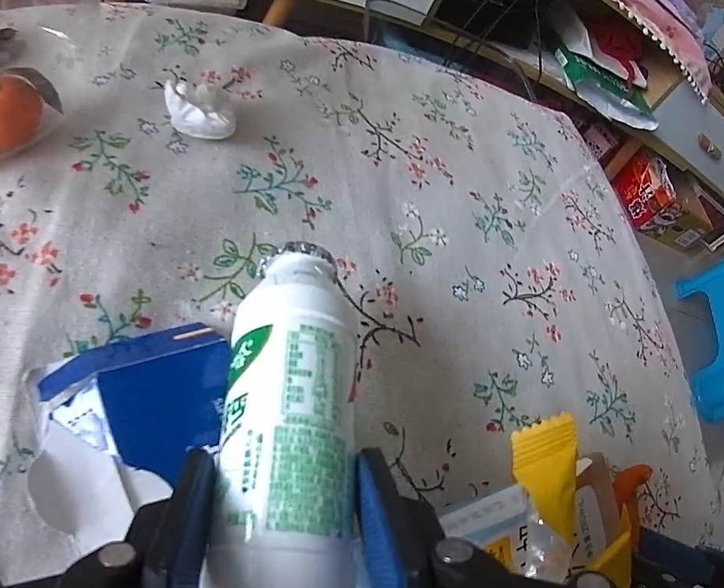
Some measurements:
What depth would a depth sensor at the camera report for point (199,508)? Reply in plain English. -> Point (199,508) appears at a camera distance of 3.4 in.
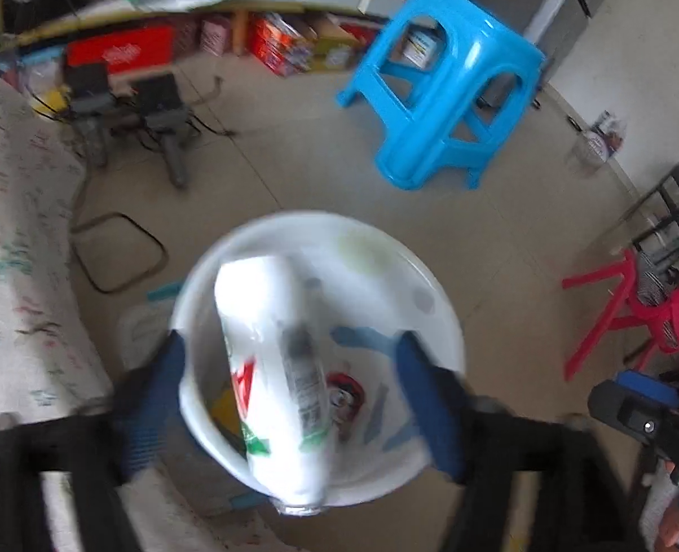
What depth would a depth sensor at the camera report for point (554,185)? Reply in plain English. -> Point (554,185) appears at a camera distance of 53.2 in.
